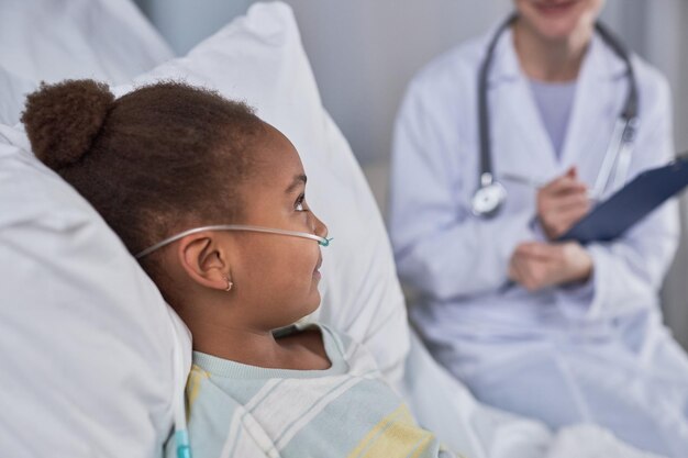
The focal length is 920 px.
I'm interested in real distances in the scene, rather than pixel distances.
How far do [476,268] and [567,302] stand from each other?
0.16 m

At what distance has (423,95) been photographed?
1.67 metres

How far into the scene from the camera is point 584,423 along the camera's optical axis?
1.36 meters

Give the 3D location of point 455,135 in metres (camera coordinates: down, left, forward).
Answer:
(-0.17, -0.20, 1.65)

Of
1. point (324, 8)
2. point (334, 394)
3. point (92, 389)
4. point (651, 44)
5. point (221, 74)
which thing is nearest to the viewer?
point (92, 389)

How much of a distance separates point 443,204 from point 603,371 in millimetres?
392

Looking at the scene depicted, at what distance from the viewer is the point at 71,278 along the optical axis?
2.22 feet

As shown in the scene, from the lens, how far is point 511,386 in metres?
1.47

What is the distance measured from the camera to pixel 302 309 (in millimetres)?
840

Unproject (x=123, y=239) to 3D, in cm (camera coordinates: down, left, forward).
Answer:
(1, 18, 77)

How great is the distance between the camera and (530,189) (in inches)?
64.2

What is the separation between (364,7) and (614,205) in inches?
33.1

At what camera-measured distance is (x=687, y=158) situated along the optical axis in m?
1.37

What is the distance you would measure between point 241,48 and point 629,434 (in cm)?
78

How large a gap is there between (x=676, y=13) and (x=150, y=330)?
2.16 m

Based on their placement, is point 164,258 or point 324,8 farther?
point 324,8

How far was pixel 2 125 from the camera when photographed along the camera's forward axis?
873 millimetres

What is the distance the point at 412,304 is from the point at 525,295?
0.30 m

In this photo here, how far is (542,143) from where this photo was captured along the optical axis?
164 centimetres

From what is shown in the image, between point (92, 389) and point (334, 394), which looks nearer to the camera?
point (92, 389)

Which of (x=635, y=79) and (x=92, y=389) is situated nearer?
(x=92, y=389)

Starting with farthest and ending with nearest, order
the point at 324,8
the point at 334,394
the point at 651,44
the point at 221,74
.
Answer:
1. the point at 651,44
2. the point at 324,8
3. the point at 221,74
4. the point at 334,394

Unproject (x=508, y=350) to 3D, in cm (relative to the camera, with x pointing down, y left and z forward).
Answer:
(20, -27, 153)
